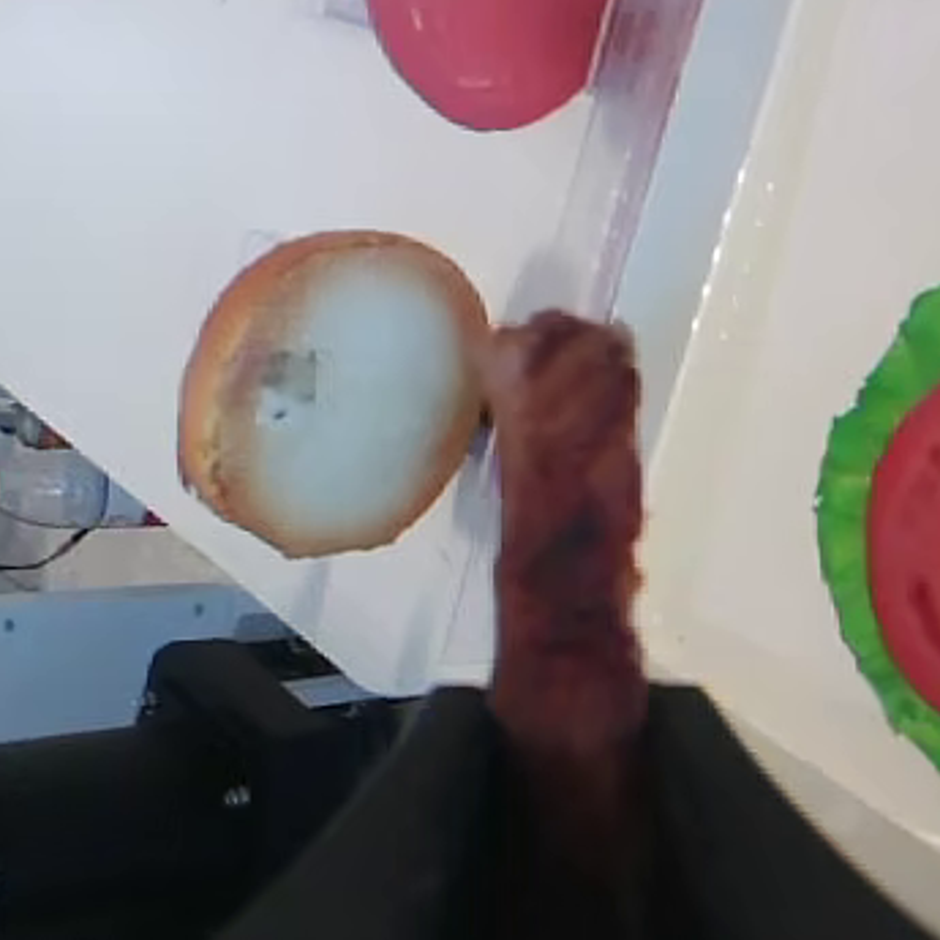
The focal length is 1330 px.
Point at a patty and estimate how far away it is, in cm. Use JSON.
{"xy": [570, 707], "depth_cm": 10.4}
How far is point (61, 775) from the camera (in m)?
0.462
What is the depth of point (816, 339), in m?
0.332
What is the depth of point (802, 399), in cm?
33.5
